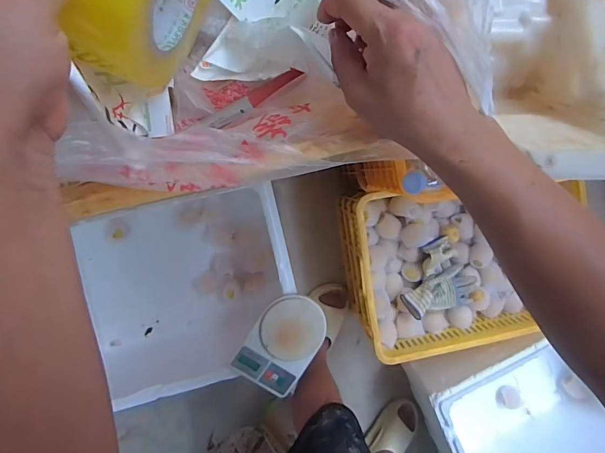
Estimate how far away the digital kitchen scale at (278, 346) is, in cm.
88.0
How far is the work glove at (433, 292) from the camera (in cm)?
100.4
